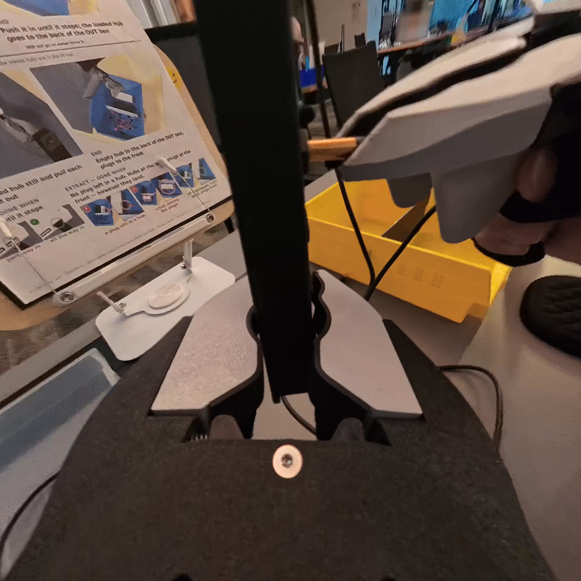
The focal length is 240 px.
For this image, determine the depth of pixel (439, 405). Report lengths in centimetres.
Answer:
About 6.4cm.
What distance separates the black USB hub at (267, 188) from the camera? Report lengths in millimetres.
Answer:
About 68mm from the camera.
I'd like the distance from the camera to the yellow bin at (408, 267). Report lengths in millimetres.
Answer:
That's 310mm.
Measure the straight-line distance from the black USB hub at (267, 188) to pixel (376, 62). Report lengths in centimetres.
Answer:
Close to 172.2cm.
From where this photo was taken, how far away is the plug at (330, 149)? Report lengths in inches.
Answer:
3.5in, roughly.
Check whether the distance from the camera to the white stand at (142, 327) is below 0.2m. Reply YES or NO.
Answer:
NO
